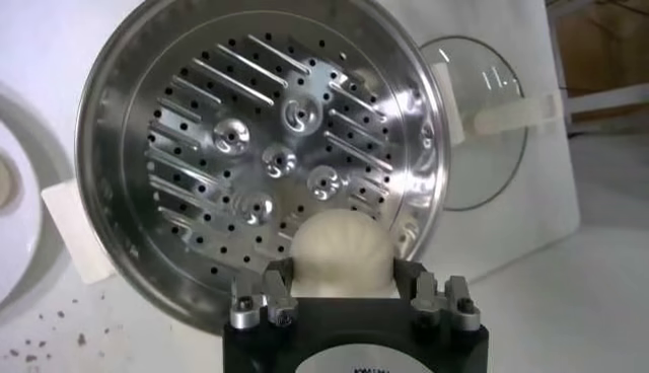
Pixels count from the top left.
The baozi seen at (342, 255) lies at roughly 22.4 cm from the camera.
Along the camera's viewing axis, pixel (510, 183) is 59.9 cm out.
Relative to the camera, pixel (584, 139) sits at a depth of 120.8 cm.
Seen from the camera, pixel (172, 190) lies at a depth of 31.0 cm.
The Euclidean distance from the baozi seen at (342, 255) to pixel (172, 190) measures 18.3 cm.
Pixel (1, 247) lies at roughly 38.6 cm from the camera.
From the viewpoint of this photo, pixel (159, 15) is 24.1 cm away.
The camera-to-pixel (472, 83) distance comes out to 56.0 cm.
